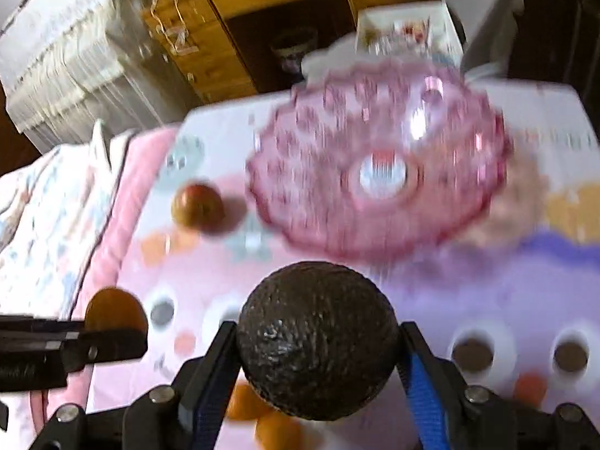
(1) After a horizontal mirror of the image, is the dark avocado seen at (318,344) found to the right or left of the orange seen at (112,307)?
A: left B: right
Solution: A
(2) Is the orange seen at (112,307) closer to the right or left edge of the photo?
A: right B: left
Solution: B
(3) If a slot were cut just big enough for the dark avocado seen at (318,344) to pass through lying flat, could the pink faceted plate seen at (383,159) also pass through it?
A: yes B: no
Solution: B
(4) A case fits the dark avocado seen at (318,344) snugly. Would there be room to spare if the pink faceted plate seen at (383,159) were put in it instead?
A: no B: yes
Solution: A
(5) If a second camera were placed far out along the first camera's view direction, facing back at it, which object would it see as closer, the orange seen at (112,307) or the dark avocado seen at (318,344)?
A: the orange B: the dark avocado
Solution: A
